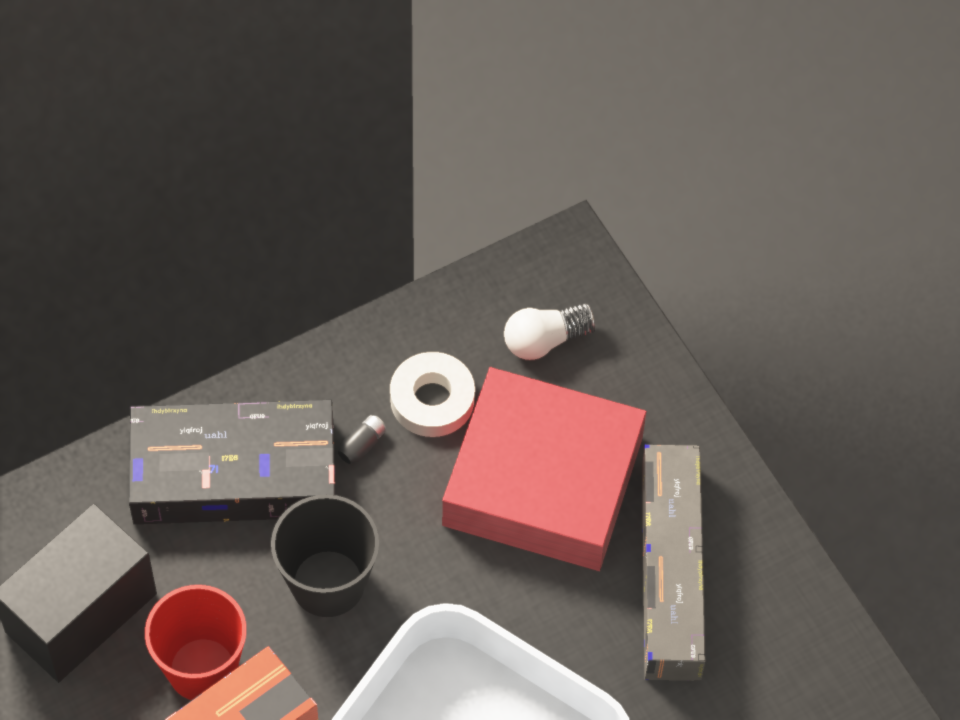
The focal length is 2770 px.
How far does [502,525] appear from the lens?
2.220 m

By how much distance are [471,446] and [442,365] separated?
97 millimetres

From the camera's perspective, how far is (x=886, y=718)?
2.181m

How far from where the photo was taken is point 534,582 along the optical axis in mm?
2232

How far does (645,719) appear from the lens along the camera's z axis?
2.177 metres

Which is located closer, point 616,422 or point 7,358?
point 616,422

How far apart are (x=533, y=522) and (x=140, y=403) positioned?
2.995 ft

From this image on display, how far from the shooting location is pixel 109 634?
2.199 m

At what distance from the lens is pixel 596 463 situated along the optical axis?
7.324ft

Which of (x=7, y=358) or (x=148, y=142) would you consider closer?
(x=148, y=142)

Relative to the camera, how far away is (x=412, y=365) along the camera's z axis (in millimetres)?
2306

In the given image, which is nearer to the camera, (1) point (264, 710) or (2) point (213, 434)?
(1) point (264, 710)

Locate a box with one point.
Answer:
(543, 468)

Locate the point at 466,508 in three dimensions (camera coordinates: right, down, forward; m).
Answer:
(-0.011, 0.118, 2.213)

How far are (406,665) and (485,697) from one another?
0.068 m

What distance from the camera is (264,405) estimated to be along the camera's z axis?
226.1 centimetres

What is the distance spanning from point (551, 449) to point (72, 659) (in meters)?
0.415

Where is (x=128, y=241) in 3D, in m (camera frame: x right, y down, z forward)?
(-0.347, -0.117, 2.740)

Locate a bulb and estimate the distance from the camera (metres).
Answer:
(545, 329), 2.303 metres
